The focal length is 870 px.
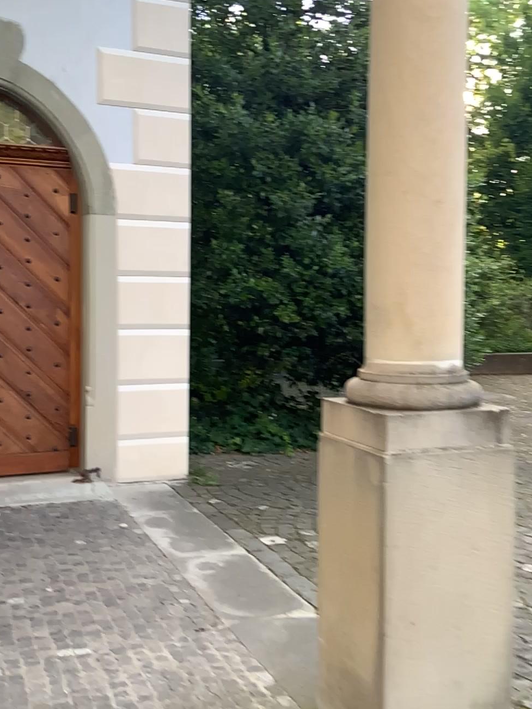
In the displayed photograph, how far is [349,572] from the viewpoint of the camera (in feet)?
8.36

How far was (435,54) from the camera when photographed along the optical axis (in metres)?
2.27

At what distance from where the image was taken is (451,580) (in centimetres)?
228

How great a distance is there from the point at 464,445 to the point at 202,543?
8.45 ft

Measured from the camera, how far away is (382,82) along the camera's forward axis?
240 cm

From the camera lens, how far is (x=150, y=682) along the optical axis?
298 centimetres

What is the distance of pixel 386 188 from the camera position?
2.35 m

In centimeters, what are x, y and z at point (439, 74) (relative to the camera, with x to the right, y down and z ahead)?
(46, -74, 226)

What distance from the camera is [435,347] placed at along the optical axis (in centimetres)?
234

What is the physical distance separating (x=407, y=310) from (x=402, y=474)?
0.44 meters

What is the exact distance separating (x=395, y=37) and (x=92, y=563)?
2.86m

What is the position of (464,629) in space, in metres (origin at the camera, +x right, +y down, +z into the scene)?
(0.52, 0.72, 2.29)

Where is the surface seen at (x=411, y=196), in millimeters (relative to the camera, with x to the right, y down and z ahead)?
(389, -423, 2299)

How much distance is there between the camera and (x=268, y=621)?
11.7 ft

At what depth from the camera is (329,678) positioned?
115 inches
